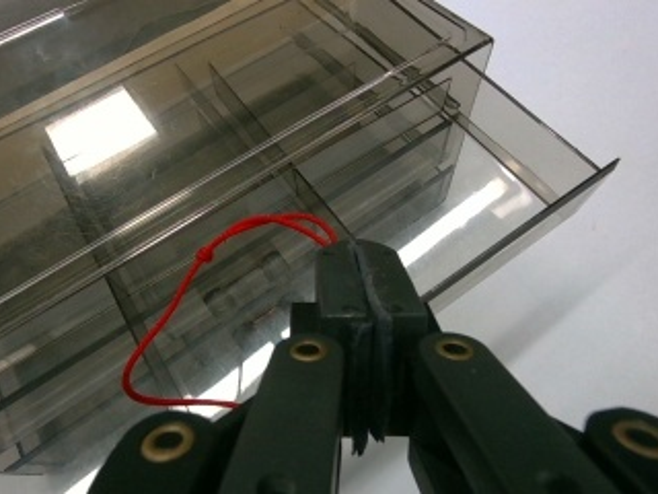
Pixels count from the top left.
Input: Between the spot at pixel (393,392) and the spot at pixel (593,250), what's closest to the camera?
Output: the spot at pixel (393,392)
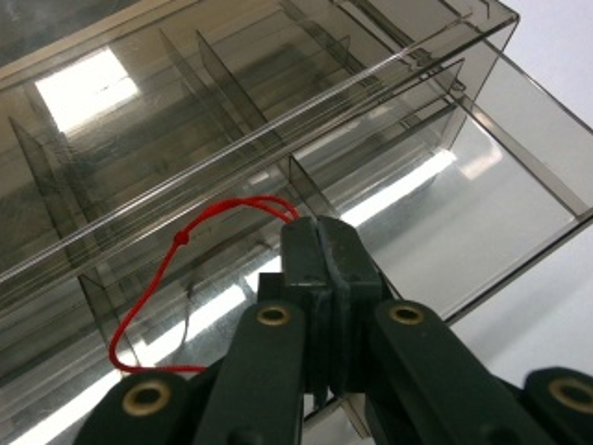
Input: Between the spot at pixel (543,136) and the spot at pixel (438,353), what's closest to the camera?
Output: the spot at pixel (438,353)
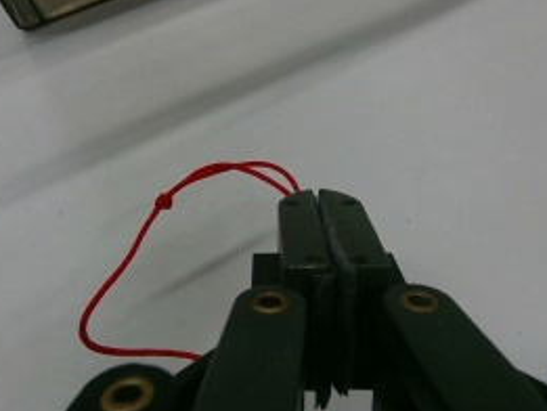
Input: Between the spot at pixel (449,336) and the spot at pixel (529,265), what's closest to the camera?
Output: the spot at pixel (449,336)
